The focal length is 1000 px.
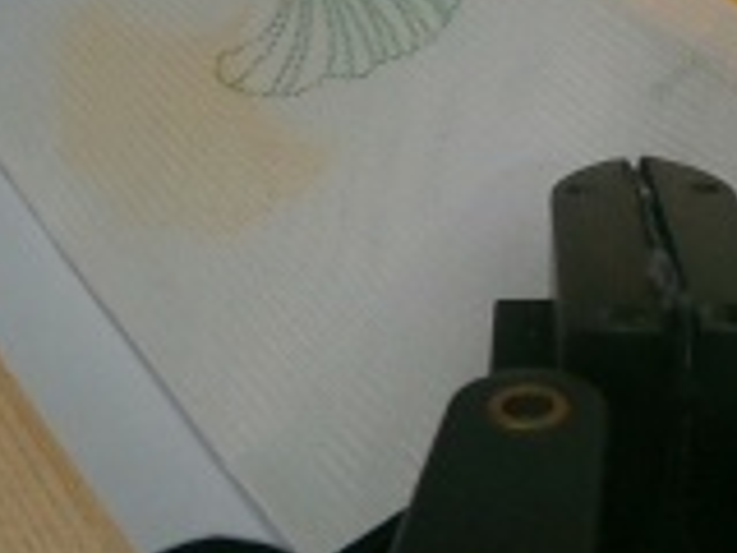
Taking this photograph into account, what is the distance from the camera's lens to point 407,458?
0.372ft

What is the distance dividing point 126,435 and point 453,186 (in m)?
0.052

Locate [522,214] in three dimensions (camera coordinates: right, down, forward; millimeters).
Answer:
(19, -8, 123)

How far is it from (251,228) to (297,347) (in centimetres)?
1.9

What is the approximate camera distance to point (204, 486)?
0.129m

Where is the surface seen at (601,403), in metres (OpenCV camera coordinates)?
(0.015, 0.008, 0.064)

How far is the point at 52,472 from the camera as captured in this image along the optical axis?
159 millimetres

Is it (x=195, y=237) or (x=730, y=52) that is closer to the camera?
(x=730, y=52)

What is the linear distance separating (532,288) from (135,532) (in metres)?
0.057

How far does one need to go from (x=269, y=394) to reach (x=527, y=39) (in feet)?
0.187

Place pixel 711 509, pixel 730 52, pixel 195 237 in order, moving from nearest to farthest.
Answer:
pixel 711 509 → pixel 730 52 → pixel 195 237

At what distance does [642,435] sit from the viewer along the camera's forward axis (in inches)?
2.74

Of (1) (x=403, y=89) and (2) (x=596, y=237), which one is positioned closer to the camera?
(2) (x=596, y=237)

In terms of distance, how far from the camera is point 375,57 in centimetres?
14.1

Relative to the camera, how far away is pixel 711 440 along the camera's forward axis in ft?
0.223

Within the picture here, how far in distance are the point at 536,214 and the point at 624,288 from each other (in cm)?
4.9

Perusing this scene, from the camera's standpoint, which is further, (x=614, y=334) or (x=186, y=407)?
(x=186, y=407)

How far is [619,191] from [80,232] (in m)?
0.086

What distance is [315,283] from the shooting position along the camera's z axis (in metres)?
0.131

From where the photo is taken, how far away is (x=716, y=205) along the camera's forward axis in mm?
84

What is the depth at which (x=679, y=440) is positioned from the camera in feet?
0.225

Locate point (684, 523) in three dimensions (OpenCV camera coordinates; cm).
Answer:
(2.2, 1.8, 7.0)

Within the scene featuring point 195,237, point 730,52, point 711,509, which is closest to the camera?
point 711,509
